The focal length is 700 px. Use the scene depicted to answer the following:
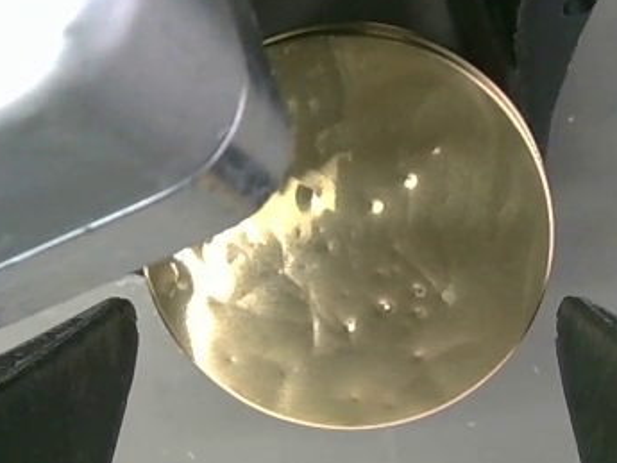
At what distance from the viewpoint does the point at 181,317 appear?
14.7 cm

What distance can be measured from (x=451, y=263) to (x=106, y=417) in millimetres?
72

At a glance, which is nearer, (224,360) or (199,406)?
(224,360)

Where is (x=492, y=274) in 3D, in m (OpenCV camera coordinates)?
(0.036, 0.008, 0.136)

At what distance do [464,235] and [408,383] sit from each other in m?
0.033

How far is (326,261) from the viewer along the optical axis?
14.0cm

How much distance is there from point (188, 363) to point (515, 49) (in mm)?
141

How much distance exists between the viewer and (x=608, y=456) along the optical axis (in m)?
0.115

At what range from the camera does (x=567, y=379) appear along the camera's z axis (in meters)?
0.138

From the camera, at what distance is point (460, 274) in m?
0.137

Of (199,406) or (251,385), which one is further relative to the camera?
(199,406)

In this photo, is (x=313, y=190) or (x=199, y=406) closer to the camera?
(x=313, y=190)

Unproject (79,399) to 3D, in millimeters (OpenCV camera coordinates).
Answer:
(-39, 29, 122)

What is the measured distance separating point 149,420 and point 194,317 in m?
0.096

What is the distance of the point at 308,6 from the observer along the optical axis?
0.624 ft

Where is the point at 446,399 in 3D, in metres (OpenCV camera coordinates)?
(0.028, 0.035, 0.143)

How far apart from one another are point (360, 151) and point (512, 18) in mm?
37

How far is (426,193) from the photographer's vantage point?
0.438 feet

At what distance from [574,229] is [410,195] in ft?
0.283

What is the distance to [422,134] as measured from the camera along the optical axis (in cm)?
13.1

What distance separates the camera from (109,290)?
220 millimetres
